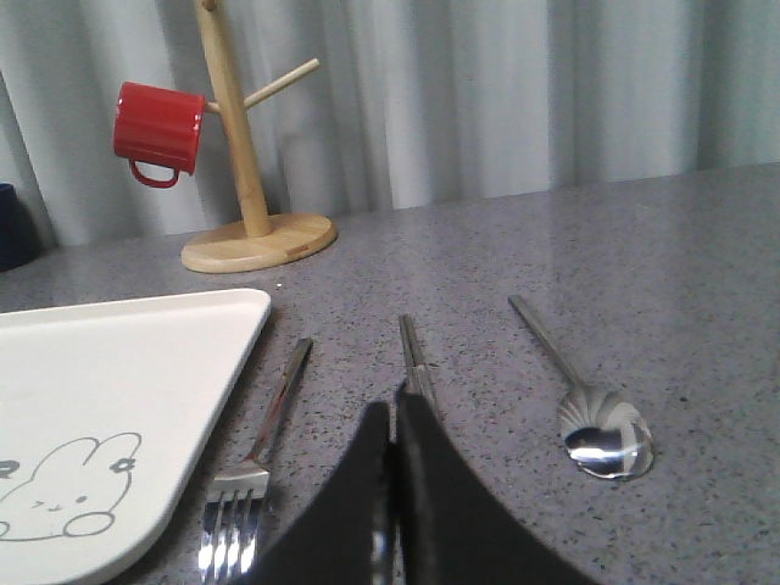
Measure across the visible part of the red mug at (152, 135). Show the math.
Real size ≈ 6.6 cm
Opposite edges: (115, 129), (197, 144)
Size in the image = √((197 - 115)² + (144 - 129)²) = 83 px
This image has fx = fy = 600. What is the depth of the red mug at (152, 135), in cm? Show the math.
Distance = focal length × real size / size in the image = 600 × 6.6 / 83 = 47.7 cm
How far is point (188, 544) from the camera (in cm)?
23.6
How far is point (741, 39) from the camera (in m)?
0.60
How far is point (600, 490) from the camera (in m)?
0.23
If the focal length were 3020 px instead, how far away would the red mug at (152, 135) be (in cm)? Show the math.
Distance = focal length × real size / size in the image = 3020 × 6.6 / 83 = 240.1 cm
